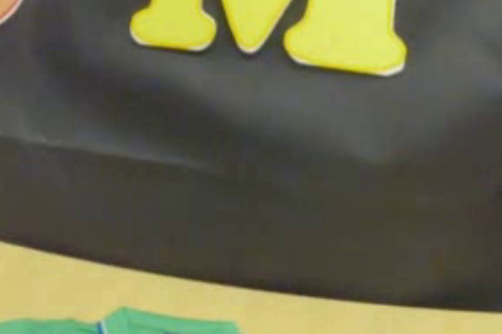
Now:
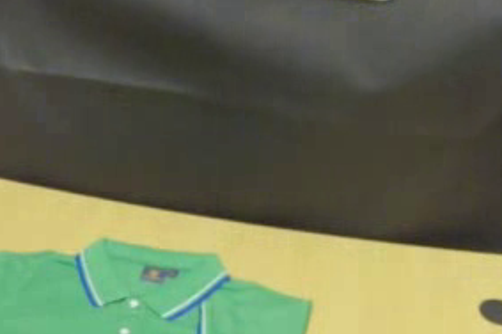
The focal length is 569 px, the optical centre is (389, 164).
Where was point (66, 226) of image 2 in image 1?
[86, 294]
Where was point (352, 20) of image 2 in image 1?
[358, 95]
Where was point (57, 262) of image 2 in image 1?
[79, 329]
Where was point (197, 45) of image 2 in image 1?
[208, 120]
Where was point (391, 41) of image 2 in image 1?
[396, 114]
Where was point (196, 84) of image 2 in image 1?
[209, 157]
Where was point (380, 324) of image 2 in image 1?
out of view
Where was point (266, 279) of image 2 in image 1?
out of view
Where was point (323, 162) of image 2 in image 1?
[335, 230]
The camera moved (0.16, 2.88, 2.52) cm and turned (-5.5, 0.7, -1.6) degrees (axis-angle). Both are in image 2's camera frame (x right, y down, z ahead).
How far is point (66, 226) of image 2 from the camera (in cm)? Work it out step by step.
Same point in image 1: (86, 294)
Lens distortion: too large to triangulate
Estimated depth ≈ 65.9 cm
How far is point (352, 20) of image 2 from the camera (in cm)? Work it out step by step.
Same point in image 1: (358, 95)
Lens distortion: too large to triangulate
Estimated depth ≈ 66.3 cm
